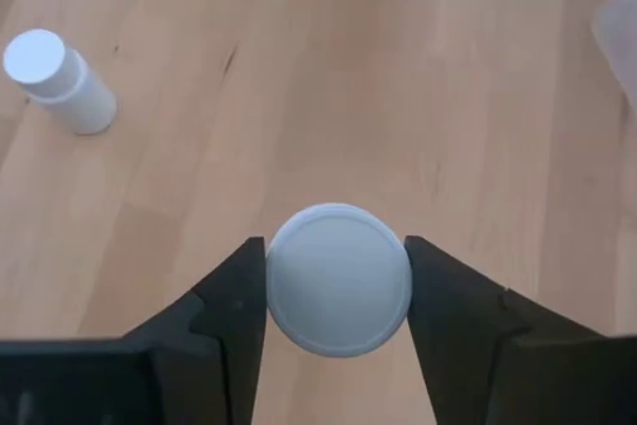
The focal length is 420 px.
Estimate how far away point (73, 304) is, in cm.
26.8
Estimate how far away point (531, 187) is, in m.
0.284
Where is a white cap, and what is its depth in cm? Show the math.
Position in the image: (338, 259)
Opposite edges: (339, 204), (339, 356)
Apparent span = 356 - 204 = 152 px
True span ≈ 3.7 cm
Distance from the camera = focal length · true span / apparent span = 420 · 3.7 / 152 = 10.2 cm
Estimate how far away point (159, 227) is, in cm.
28.0
